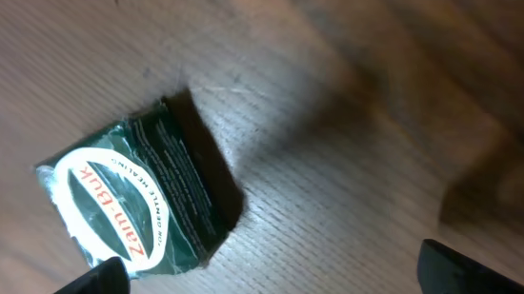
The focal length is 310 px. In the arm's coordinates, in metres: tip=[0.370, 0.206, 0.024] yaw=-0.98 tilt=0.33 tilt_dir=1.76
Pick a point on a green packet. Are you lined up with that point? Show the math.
Green packet: at (122, 182)
Spot straight below the gripper: (286, 224)
Offset right in the image ≈ -0.057 m
Offset up in the image ≈ 0.020 m
Image right, in the arm's axes = (cos(yaw), sin(yaw)) = (cos(-0.98), sin(-0.98)) = (0.557, -0.830)
Image up, in the arm's axes = (-sin(yaw), cos(yaw)) = (0.830, 0.557)
Move = offset right · image right + offset up · image up = -0.057 · (0.557, -0.830) + 0.020 · (0.830, 0.557) = (-0.015, 0.058) m
Goal = tip + move = (0.370, 0.206) + (-0.015, 0.058) = (0.355, 0.264) m
Distance to move = √((-0.015)² + 0.058²) = 0.060 m
Lined up (within 0.02 m)? 0.060 ≥ 0.02, so no
